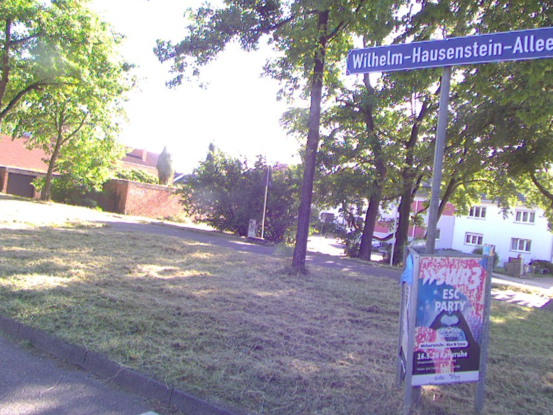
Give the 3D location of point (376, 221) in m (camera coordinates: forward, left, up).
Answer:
(22.89, -4.64, -0.61)

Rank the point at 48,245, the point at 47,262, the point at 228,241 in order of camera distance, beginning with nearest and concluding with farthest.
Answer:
the point at 47,262 → the point at 48,245 → the point at 228,241

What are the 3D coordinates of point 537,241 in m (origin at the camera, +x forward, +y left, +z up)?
(45.98, -24.12, -3.00)

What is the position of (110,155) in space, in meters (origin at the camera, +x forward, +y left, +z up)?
(28.59, 9.85, 2.98)

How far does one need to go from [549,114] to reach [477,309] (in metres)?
5.21

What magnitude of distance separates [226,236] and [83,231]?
6.58 m

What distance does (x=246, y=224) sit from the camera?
21539 millimetres

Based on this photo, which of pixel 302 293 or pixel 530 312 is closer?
pixel 302 293

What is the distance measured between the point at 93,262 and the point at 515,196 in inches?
767

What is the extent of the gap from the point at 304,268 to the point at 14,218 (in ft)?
33.1

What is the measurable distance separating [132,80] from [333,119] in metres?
11.0

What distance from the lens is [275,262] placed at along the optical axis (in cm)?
1287

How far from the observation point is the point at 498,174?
20269mm

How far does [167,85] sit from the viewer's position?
444 inches

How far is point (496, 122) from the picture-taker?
18.1 meters

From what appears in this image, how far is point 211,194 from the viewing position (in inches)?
947

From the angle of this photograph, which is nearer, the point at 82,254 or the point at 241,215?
the point at 82,254

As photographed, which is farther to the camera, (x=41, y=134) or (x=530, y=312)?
(x=41, y=134)

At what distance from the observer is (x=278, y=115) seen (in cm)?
2412

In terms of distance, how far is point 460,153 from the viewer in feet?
66.0

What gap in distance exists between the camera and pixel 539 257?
45.7m

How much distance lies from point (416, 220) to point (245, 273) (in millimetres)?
17711

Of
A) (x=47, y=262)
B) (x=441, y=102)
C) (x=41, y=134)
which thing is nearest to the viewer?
(x=441, y=102)
